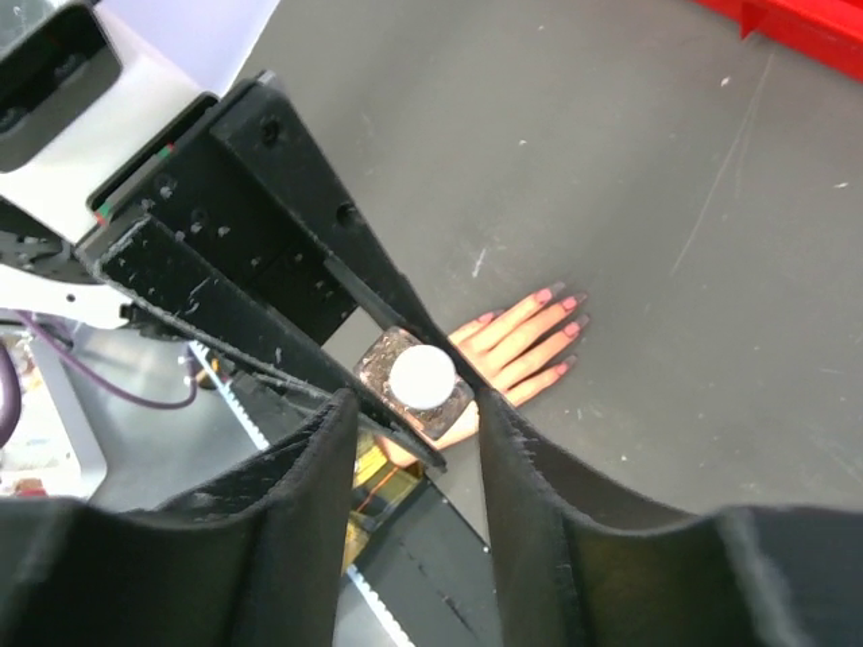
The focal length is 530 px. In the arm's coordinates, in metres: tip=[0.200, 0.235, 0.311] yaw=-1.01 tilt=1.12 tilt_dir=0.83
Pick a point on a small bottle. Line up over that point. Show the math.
Small bottle: at (414, 378)
Going straight down, the gripper lands at: (427, 400)
Error right in the image ≈ -0.002 m
Error up in the image ≈ 0.007 m
Image right, in the arm's axes = (cos(yaw), sin(yaw)) = (cos(-1.01), sin(-1.01)) = (0.532, -0.847)
Image up, in the arm's axes = (-sin(yaw), cos(yaw)) = (0.847, 0.532)
Move = error right × image right + error up × image up = -0.002 × (0.532, -0.847) + 0.007 × (0.847, 0.532) = (0.005, 0.005) m
Goal = tip + move = (0.200, 0.235) + (0.005, 0.005) = (0.205, 0.240) m
Distance to move = √(0.005² + 0.005²) = 0.007 m
Lined up before moving (within 0.02 m)? 0.007 < 0.02, so yes
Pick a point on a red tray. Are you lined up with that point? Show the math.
Red tray: at (823, 27)
Going straight down, the gripper lands at: (427, 400)
Error right in the image ≈ 0.149 m
Error up in the image ≈ 0.223 m
Image right, in the arm's axes = (cos(yaw), sin(yaw)) = (cos(-1.01), sin(-1.01)) = (0.532, -0.847)
Image up, in the arm's axes = (-sin(yaw), cos(yaw)) = (0.847, 0.532)
Move = error right × image right + error up × image up = 0.149 × (0.532, -0.847) + 0.223 × (0.847, 0.532) = (0.268, -0.008) m
Goal = tip + move = (0.200, 0.235) + (0.268, -0.008) = (0.468, 0.227) m
Distance to move = √(0.268² + (-0.008)²) = 0.268 m
Lined up (within 0.02 m)? 0.268 ≥ 0.02, so no
